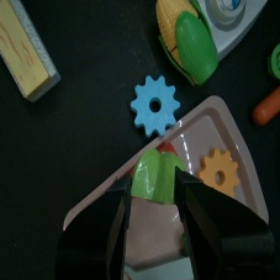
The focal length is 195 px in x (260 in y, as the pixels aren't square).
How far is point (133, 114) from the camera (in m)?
0.20
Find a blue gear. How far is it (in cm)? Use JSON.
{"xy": [156, 105], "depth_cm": 20.4}
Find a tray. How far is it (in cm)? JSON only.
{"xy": [154, 232], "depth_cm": 20.9}
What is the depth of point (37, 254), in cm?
19.2
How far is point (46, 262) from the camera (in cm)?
19.3
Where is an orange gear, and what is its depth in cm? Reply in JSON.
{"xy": [218, 169], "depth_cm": 20.6}
